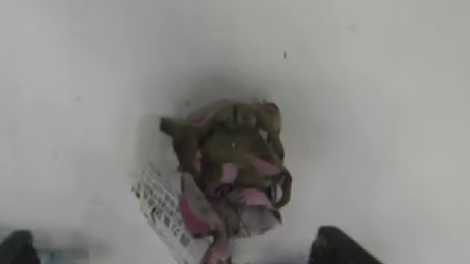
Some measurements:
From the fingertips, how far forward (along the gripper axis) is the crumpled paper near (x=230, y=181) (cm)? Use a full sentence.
Ignoring sideways offset, the crumpled paper near (x=230, y=181) is ahead of the fingertips along the approach axis by 2.4 centimetres.
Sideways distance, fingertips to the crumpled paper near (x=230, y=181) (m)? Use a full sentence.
To be in line with the crumpled paper near (x=230, y=181), the fingertips should slide 0.016 metres right.
